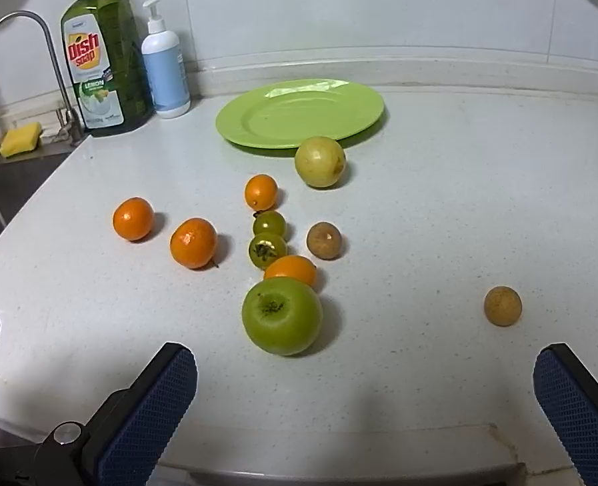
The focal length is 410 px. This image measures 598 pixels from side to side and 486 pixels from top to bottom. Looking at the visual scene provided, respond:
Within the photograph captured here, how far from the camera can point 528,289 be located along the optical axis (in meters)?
0.273

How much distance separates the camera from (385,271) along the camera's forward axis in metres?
0.310

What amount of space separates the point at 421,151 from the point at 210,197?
0.237m

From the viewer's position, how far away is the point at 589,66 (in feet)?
1.737

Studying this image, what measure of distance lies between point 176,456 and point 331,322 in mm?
139

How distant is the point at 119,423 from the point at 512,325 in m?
0.256

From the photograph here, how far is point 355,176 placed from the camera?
415mm

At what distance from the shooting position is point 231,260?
1.118 feet

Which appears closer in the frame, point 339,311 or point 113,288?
point 339,311

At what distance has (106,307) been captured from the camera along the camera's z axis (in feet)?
1.038

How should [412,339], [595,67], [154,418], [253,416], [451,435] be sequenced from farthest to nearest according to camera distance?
[595,67] > [412,339] > [253,416] > [451,435] > [154,418]

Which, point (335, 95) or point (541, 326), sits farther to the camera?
point (335, 95)

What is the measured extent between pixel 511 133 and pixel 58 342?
1.785 ft

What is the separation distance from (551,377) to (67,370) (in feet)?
1.018

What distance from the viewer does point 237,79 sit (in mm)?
632

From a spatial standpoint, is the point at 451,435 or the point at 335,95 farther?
the point at 335,95

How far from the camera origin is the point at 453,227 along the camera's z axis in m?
0.338

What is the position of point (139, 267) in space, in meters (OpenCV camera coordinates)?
(-0.143, 0.022, 0.348)

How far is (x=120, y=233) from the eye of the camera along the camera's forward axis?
14.21 inches

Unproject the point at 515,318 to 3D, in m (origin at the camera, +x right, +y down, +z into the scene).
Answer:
(0.142, 0.052, 0.242)

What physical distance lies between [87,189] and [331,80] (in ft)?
1.261

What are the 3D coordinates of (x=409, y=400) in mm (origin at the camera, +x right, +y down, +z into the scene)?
(63, 95, 226)

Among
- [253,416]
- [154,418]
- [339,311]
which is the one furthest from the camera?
[339,311]
